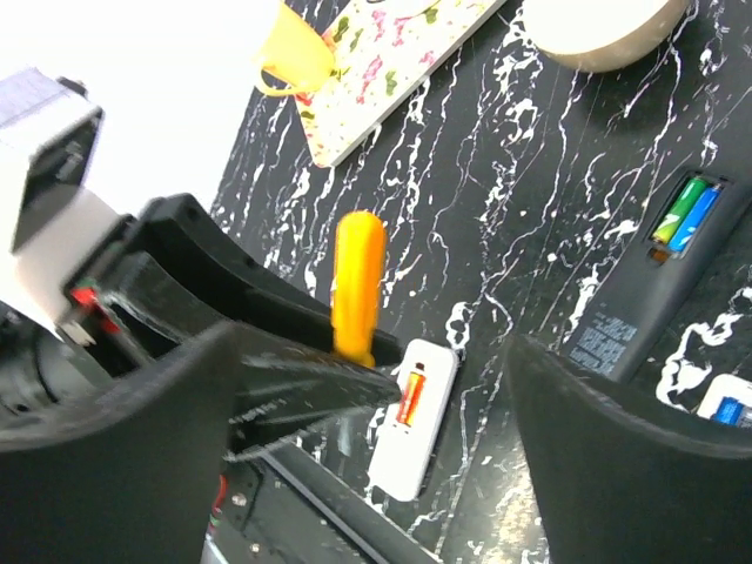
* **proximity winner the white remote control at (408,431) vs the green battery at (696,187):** green battery
